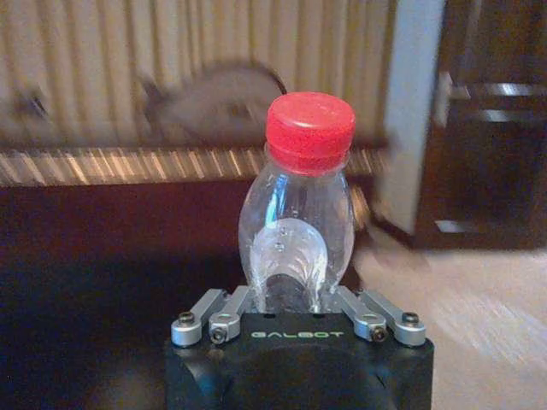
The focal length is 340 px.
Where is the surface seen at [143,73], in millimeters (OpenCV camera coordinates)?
(-777, -819, 2034)

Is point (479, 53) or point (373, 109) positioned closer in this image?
point (479, 53)

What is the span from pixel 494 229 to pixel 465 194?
0.28m

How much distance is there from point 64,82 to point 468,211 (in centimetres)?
248.1

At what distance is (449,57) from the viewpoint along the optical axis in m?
1.67

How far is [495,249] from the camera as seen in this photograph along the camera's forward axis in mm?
1933

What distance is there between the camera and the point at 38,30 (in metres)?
1.86

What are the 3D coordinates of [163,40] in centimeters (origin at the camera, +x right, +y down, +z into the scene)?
(-64.0, -100.4, 199.4)

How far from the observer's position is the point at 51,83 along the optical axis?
1947mm

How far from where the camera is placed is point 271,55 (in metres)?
2.16

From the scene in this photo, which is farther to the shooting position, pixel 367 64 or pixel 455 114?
pixel 367 64

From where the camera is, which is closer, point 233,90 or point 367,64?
point 233,90

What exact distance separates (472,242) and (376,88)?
3.884 feet

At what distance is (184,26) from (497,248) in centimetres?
227.4

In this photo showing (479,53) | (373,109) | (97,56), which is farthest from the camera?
(373,109)

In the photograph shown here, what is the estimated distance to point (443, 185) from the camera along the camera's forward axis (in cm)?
187.1

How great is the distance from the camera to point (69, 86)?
6.480 ft

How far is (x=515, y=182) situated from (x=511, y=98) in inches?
18.30

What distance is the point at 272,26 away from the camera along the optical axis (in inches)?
82.86

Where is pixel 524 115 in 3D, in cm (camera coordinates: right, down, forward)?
(129.5, -46.8, 168.9)

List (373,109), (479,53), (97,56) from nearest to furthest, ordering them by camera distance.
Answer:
1. (479,53)
2. (97,56)
3. (373,109)

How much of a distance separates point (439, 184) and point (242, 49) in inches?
56.89

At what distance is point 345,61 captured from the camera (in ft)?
7.33
